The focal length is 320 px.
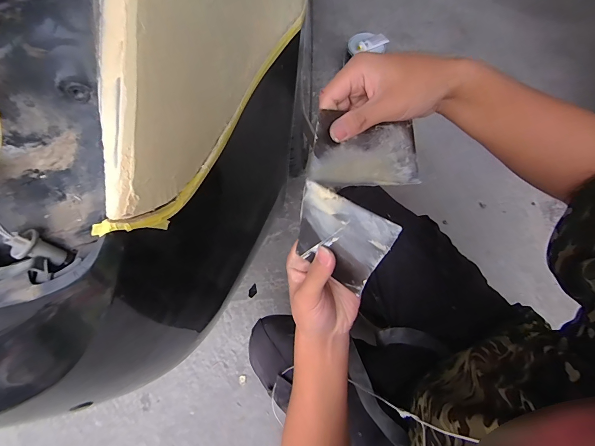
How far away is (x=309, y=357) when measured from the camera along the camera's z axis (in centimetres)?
35.2

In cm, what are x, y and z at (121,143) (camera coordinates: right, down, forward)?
(-14.6, -6.6, 26.5)

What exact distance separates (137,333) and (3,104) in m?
0.30

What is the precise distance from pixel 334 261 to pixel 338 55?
1352mm

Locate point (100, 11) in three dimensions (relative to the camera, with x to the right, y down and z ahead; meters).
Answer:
(-0.154, -0.165, 0.251)

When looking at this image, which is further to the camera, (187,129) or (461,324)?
(461,324)

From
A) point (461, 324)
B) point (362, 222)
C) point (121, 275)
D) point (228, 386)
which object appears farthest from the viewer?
point (228, 386)

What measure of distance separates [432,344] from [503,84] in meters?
0.39

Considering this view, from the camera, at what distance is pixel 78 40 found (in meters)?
0.28

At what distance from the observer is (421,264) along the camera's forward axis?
0.54 metres

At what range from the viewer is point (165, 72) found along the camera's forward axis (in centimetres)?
28.9

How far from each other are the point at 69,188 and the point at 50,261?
7.3 cm

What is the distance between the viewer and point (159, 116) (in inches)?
11.39

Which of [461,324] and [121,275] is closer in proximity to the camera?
[121,275]

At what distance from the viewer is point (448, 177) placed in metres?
1.15

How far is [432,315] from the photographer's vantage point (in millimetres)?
544

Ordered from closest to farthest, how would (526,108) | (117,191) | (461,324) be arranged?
1. (117,191)
2. (526,108)
3. (461,324)

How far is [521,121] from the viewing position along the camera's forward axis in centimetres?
31.9

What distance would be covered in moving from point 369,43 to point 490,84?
1.01 m

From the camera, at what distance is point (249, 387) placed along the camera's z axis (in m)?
0.86

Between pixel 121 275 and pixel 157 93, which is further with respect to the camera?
pixel 121 275

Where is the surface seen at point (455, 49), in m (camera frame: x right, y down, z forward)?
(0.662, -0.723, 1.337)

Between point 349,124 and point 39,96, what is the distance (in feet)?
0.92
